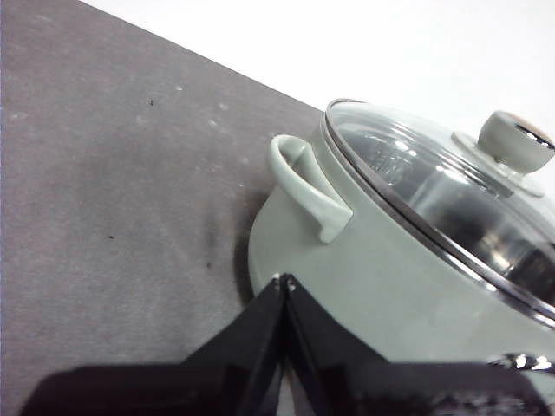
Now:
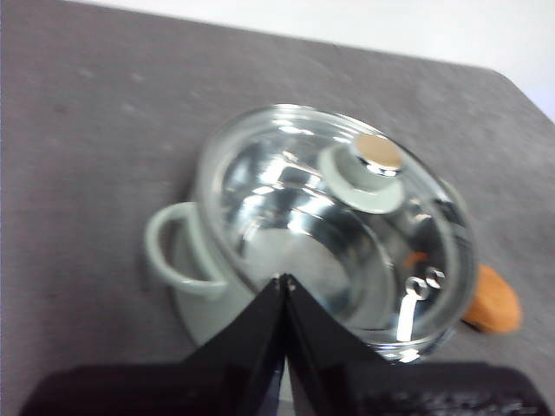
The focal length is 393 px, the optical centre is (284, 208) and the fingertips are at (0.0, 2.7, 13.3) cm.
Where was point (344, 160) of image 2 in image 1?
[496, 125]
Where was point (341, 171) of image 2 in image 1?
[484, 142]
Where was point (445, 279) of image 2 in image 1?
out of view
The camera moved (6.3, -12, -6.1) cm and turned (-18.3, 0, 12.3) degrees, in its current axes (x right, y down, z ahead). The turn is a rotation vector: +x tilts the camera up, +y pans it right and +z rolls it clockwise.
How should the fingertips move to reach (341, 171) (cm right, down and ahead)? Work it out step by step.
Same point in image 1: (484, 142)
Lens distortion: small
Without the rotation = (484, 142) rotated by (18.3, 0, -12.3) degrees = (475, -48)
Disparity in y = -48 − 171 = -219 px
Pixels from centre = -48 − 208 = -256 px
Depth = (focal length × move down − pixels from centre × move ahead) ÷ disparity = (393 × (-12) − (-256) × (-6.1)) ÷ (-219) = (-4716 − 1561.6) ÷ (-219) = -6277.6 ÷ (-219) = 28.7 cm
Right of the camera = (x − centre x) × depth ÷ focal length = (341 − 284) × 28.7 ÷ 393 = 4.2 cm
Down from the camera = (y − centre y) × depth ÷ focal length = (171 − 208) × 28.7 ÷ 393 = -2.7 cm
From the fingertips = (right, down, depth) − fingertips = (4.2, -2.7, 28.7) − (0.0, 2.7, 13.3) = (4.2, -5.4, 15.4) cm
If I closed now, would that point be between the fingertips? no
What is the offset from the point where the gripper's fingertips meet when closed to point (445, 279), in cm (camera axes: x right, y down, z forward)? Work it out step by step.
Same point in image 1: out of view, so can't triangulate
Estimated depth ≈ 32.8 cm
Right of the camera = (x − centre x) × depth ÷ focal length = (445 − 284) × 32.8 ÷ 393 = 13.4 cm
Down from the camera = (y − centre y) × depth ÷ focal length = (279 − 208) × 32.8 ÷ 393 = 5.9 cm
From the fingertips = (right, down, depth) − fingertips = (13.4, 5.9, 32.8) − (0.0, 2.7, 13.3) = (13.4, 3.2, 19.5) cm
If I closed now, would that point be between the fingertips? no
